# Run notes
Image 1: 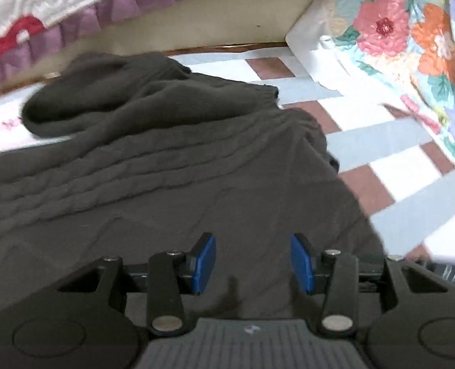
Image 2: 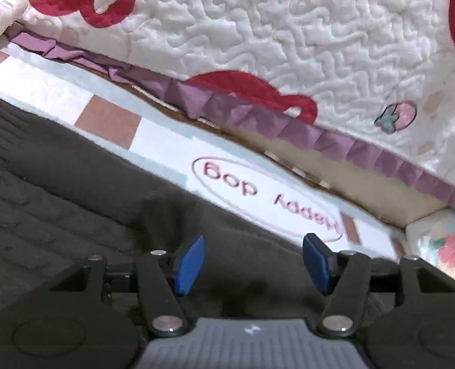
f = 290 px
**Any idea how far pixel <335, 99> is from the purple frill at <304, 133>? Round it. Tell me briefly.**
Best guess: 7 centimetres.

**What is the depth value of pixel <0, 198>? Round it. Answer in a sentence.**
It's roughly 18 centimetres from the lens.

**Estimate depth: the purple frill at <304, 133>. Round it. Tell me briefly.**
Depth: 44 centimetres.

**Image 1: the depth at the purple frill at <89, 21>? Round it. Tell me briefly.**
Close to 35 centimetres.

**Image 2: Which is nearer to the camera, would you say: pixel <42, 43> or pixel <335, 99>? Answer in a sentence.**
It looks like pixel <42, 43> is nearer.

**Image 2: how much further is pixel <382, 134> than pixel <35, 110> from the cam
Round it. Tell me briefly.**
18 centimetres more distance.

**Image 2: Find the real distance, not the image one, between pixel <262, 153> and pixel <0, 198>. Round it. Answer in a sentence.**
I get 38 centimetres.

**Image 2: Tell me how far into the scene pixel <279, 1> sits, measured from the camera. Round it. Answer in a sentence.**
Pixel <279, 1> sits about 30 centimetres away.

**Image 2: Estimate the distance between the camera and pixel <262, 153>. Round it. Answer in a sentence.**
The depth is 47 centimetres.

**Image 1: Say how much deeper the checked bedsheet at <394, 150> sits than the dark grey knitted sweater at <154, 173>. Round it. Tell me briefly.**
Estimated 10 centimetres.

